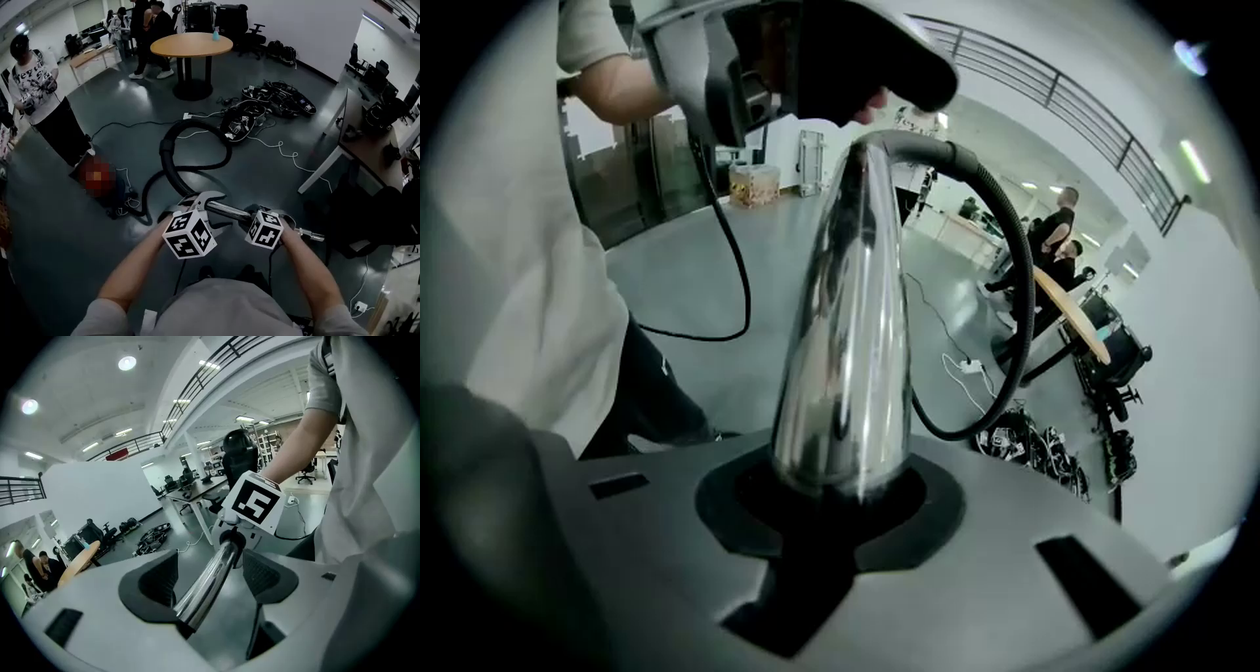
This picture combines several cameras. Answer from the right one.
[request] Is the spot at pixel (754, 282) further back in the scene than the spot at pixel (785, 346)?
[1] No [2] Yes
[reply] 2
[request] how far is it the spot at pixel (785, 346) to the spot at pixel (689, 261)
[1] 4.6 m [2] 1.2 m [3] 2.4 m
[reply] 2
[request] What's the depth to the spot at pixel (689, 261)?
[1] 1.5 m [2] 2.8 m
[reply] 1
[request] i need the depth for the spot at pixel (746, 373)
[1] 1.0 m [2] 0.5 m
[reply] 1
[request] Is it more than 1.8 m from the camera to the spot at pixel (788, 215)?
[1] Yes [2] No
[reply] 1
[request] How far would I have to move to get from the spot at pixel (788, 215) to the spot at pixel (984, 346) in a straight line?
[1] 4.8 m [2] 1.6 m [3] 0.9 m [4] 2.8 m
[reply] 4
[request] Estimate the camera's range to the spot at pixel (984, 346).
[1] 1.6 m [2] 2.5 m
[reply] 1
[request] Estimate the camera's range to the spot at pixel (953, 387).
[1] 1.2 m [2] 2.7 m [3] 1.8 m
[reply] 1
